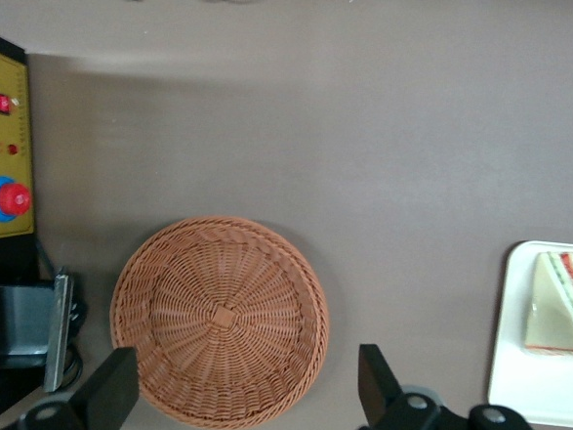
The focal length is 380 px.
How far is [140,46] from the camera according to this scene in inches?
21.10

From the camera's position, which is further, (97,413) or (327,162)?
(327,162)

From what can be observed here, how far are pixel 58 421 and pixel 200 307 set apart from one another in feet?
1.487

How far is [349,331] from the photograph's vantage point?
0.547 m

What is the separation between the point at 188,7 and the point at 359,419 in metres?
0.641

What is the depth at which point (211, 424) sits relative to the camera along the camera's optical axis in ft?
1.675

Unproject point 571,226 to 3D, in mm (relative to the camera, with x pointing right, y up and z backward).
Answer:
(404, -16, -521)

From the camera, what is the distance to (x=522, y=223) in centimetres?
52.5

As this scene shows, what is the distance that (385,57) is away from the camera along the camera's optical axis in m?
0.520

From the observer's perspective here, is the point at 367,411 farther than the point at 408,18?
No

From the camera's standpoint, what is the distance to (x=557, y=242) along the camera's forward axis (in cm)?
52.3

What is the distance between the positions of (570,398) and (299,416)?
1.310 feet

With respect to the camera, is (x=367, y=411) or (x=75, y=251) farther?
(x=75, y=251)

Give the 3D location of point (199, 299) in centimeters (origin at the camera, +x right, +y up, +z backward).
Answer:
(-12.3, -12.0, -53.8)

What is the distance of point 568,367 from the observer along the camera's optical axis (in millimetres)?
532

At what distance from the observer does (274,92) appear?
53.0cm

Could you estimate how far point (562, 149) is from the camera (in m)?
0.515

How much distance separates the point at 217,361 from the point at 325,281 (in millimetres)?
194

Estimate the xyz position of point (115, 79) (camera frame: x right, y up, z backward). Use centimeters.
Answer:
(-23.9, 18.9, -54.0)

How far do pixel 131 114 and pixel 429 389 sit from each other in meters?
0.588

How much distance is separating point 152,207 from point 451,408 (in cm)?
53.0
